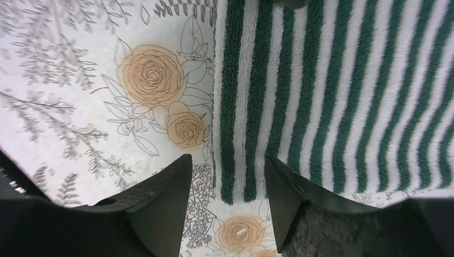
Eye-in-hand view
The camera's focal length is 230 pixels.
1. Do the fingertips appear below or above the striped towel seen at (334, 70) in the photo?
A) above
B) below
B
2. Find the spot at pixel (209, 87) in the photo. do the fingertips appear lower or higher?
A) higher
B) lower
B
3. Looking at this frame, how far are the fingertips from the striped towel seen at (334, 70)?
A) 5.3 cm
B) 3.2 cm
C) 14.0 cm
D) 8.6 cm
D
